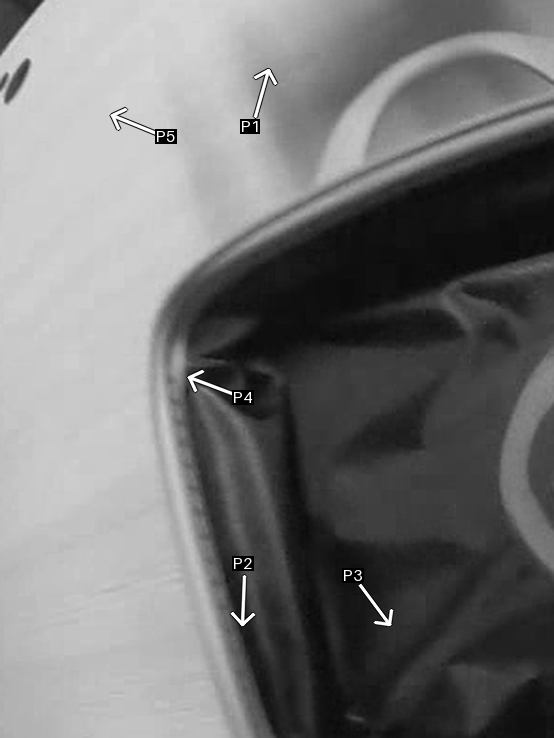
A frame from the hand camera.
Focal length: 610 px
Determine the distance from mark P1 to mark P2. 32.7 centimetres
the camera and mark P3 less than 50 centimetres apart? yes
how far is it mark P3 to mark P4 13.6 centimetres
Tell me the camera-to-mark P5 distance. 43.9 centimetres
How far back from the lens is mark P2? 21.2 centimetres
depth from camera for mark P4 23.4 centimetres
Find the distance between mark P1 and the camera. 36.4 centimetres
